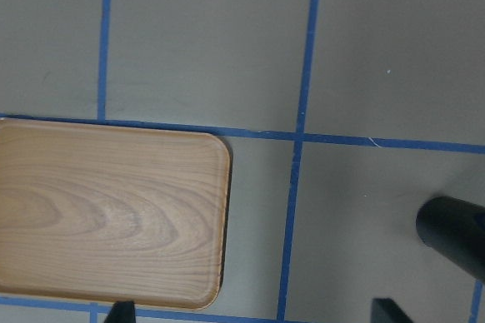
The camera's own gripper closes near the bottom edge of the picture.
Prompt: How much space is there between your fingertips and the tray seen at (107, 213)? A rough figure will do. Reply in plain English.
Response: It's 0.35 metres.

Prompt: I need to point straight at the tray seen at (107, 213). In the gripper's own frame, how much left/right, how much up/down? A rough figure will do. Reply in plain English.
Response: Move 0.15 metres left and 0.03 metres down.

